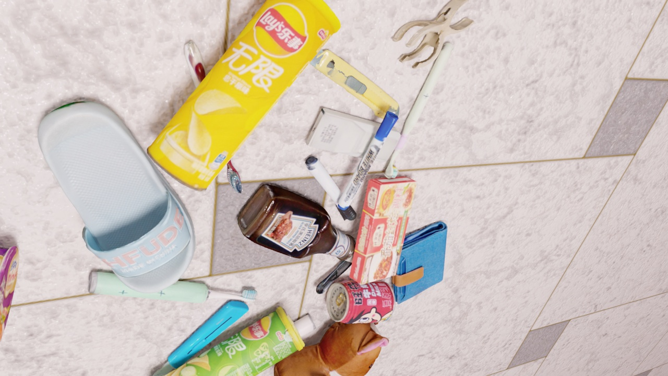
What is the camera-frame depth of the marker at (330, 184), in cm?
63.8
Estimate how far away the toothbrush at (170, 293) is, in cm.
62.3
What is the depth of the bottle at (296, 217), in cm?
64.7
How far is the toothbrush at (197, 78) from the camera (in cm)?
51.6
